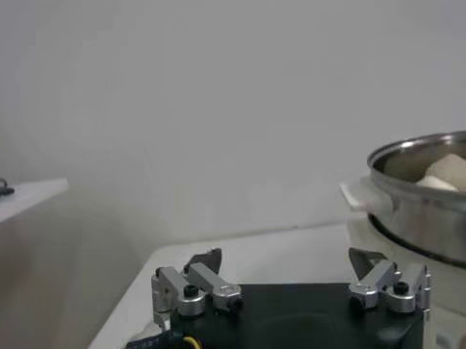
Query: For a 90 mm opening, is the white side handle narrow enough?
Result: Yep.
